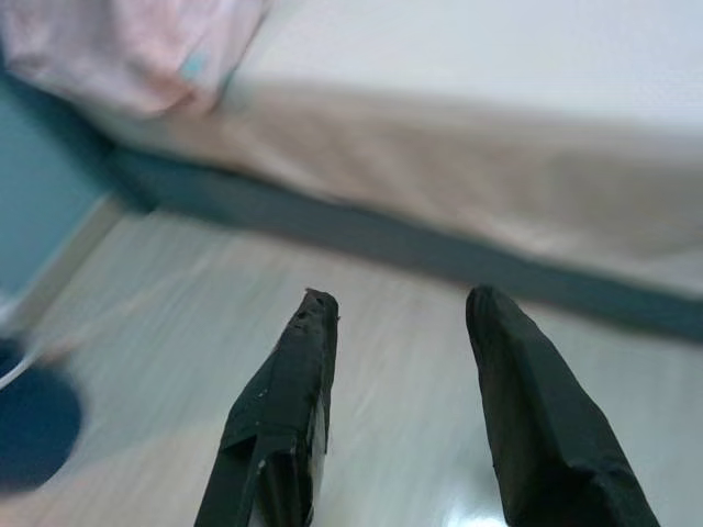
Identify whichever of the spot at column 320, row 271 and the spot at column 281, row 31 lies farther from the camera. Return JSON.
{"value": "spot at column 320, row 271"}
Identify whichever of the spot at column 272, row 109 and the spot at column 255, row 408 lies farther from the camera. Return JSON.
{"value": "spot at column 272, row 109"}
Identify whichever of the spot at column 601, row 88 and the spot at column 332, row 113 lies farther from the camera. Return JSON.
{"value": "spot at column 332, row 113"}
Roughly how far is the spot at column 158, row 167 from the spot at column 272, row 109 in the actual scene? Measure in metres. Return JSON.
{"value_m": 0.366}
Could you work out the distance between the spot at column 320, row 271 and the spot at column 332, row 113? Measure in metres. Return JSON.
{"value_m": 0.415}
